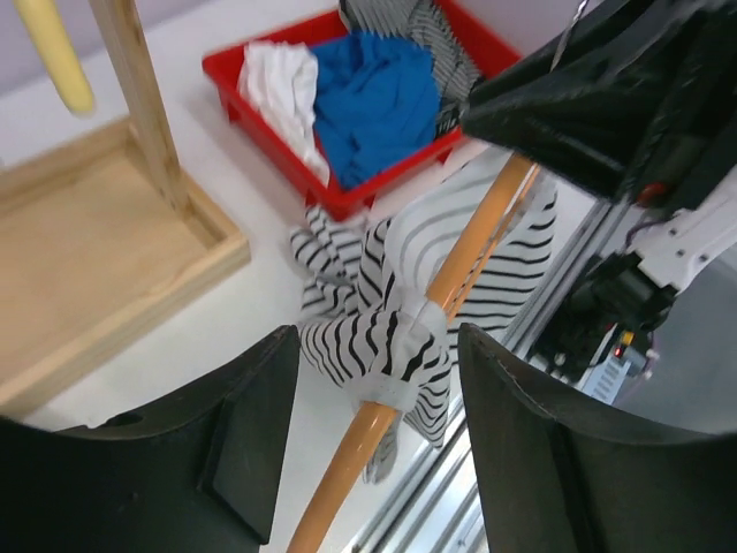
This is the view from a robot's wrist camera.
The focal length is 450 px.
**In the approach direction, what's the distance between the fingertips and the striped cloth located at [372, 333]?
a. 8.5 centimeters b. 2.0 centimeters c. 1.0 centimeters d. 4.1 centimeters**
b.

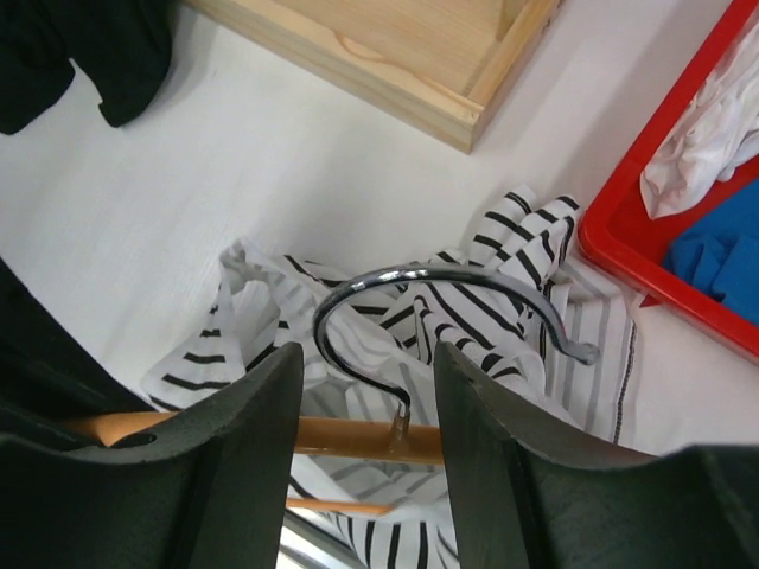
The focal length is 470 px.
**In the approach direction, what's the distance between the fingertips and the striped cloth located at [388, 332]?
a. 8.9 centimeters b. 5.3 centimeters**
a.

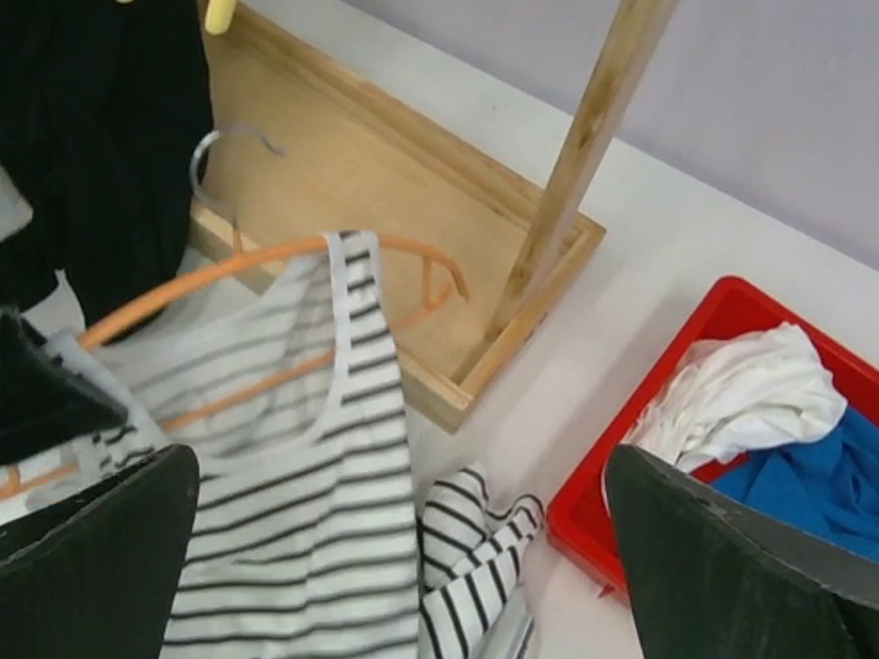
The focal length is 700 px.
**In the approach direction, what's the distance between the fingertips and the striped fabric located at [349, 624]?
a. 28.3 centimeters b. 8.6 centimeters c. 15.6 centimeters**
b.

